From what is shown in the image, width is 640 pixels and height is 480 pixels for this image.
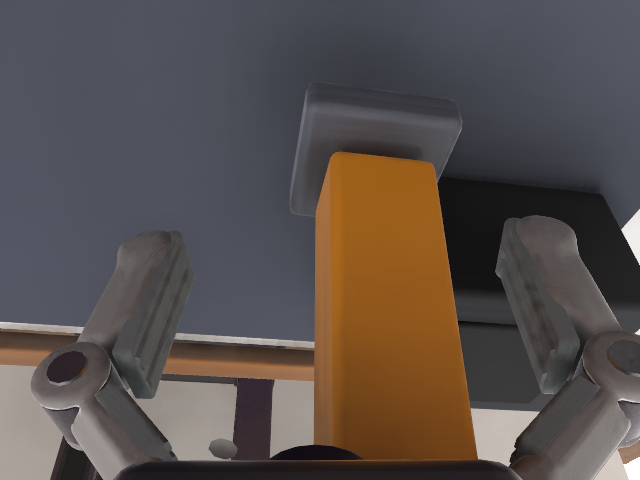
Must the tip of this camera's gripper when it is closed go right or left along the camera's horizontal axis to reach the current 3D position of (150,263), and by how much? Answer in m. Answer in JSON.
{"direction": "left", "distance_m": 0.040}

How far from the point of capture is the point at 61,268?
18.5 cm

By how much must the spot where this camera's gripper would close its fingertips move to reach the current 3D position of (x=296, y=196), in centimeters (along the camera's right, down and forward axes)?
(-1.0, -1.1, -0.8)

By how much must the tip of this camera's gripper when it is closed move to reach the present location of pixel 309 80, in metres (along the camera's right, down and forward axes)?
(-0.007, -0.041, 0.010)

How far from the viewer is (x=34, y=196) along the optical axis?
158 millimetres

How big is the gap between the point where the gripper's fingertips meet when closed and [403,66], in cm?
4.7

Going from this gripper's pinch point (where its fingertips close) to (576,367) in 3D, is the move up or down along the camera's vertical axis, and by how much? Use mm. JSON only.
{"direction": "down", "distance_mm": 21}

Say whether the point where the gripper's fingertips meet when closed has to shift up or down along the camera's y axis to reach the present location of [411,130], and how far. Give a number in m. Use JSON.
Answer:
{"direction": "up", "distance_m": 0.022}

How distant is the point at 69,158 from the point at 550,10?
12.8 centimetres

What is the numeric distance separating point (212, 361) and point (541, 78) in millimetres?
235

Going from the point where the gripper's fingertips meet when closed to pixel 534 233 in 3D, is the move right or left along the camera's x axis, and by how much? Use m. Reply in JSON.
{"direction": "right", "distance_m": 0.038}

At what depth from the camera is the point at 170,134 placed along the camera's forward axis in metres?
0.142

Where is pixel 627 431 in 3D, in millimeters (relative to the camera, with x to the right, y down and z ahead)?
(47, 30, 81)

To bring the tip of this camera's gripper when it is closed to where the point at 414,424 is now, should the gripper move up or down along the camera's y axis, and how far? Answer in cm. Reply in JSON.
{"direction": "down", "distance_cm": 2.3}

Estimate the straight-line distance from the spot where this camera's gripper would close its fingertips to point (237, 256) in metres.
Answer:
0.070

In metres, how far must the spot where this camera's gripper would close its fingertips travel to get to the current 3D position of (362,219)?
0.033

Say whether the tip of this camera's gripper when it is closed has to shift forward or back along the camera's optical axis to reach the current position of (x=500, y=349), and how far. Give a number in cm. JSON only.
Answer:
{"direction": "forward", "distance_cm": 2.3}

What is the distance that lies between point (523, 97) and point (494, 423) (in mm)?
1953

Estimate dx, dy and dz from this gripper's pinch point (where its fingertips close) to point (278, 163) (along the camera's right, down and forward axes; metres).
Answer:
(-0.017, -0.024, 0.030)

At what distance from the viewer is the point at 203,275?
0.622 ft
